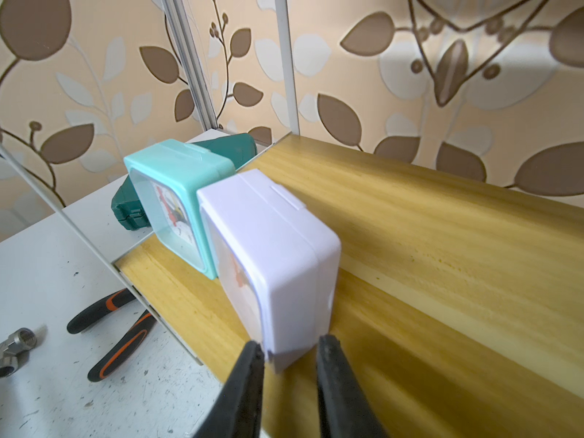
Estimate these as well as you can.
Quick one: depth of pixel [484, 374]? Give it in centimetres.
10.6 centimetres or so.
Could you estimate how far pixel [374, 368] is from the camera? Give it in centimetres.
11.1 centimetres.
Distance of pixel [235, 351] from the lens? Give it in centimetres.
It's roughly 12.0 centimetres from the lens.
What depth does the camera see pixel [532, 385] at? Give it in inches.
It's about 4.0 inches away.
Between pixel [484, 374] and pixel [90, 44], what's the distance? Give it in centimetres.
Just about 74.1 centimetres.
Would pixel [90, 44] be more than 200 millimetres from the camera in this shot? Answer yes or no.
Yes
